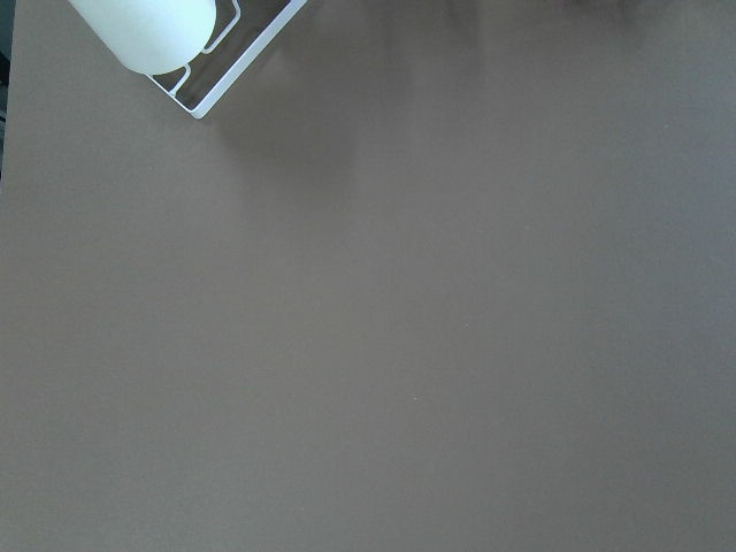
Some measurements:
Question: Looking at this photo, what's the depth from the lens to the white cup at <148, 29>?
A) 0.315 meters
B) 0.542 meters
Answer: A) 0.315 meters

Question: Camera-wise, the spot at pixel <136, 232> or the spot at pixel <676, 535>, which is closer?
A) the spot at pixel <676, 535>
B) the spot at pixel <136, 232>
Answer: A) the spot at pixel <676, 535>

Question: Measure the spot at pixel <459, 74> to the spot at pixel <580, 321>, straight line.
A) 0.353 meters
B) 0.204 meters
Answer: B) 0.204 meters

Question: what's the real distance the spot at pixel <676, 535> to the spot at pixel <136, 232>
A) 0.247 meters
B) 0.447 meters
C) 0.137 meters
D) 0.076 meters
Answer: B) 0.447 meters

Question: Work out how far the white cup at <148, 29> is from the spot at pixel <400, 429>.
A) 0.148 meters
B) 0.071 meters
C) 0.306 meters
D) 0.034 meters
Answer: C) 0.306 meters

